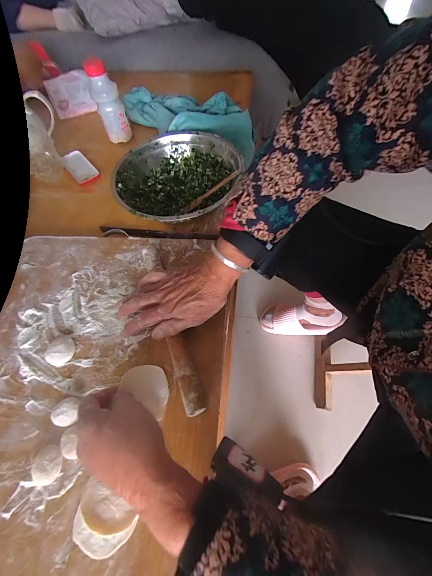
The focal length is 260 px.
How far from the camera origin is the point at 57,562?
0.874 feet

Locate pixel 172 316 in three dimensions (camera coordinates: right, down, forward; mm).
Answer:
(-57, 37, 343)

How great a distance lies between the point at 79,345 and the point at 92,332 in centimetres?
2.4

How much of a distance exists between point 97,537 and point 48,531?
0.058m

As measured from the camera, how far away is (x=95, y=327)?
389mm

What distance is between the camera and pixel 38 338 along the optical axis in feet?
1.269

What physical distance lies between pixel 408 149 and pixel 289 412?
0.685 m

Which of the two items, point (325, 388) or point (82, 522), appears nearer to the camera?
point (82, 522)

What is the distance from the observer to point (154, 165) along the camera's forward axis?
55.3 cm

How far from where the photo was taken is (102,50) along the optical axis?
34.34 inches

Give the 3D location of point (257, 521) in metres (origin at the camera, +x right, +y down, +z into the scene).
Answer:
(0.031, 0.175, 0.199)

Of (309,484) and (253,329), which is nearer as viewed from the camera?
(309,484)

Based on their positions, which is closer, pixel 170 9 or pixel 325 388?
pixel 325 388

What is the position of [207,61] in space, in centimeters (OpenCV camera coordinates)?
(-3.2, -83.7, 95.6)

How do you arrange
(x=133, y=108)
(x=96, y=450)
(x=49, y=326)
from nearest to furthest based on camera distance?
(x=96, y=450), (x=49, y=326), (x=133, y=108)

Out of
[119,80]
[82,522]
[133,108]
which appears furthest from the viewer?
[119,80]

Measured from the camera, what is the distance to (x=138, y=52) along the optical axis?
0.905 metres

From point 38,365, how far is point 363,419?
728mm

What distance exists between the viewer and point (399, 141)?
197mm

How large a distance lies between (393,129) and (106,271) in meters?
0.411

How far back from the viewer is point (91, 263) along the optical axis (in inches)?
17.77

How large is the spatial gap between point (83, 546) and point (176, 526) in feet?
0.500

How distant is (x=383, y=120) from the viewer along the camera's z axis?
194mm
